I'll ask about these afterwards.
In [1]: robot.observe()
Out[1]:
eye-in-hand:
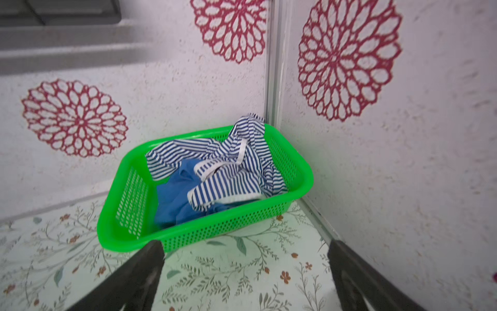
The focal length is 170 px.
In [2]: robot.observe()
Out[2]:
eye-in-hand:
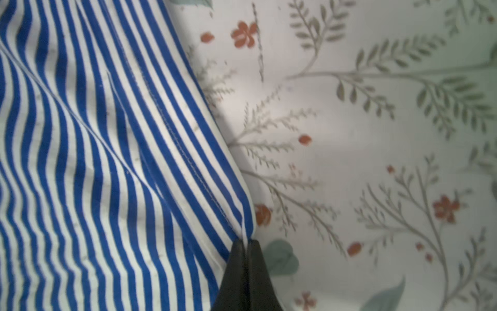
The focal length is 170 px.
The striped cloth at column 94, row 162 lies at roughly 10.4cm from the camera.
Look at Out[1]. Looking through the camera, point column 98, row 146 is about 41.8cm away.
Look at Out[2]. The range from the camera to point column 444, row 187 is 9.2cm.
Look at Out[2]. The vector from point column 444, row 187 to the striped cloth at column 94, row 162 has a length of 19.7cm.
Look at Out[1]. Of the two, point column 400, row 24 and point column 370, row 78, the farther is point column 370, row 78.
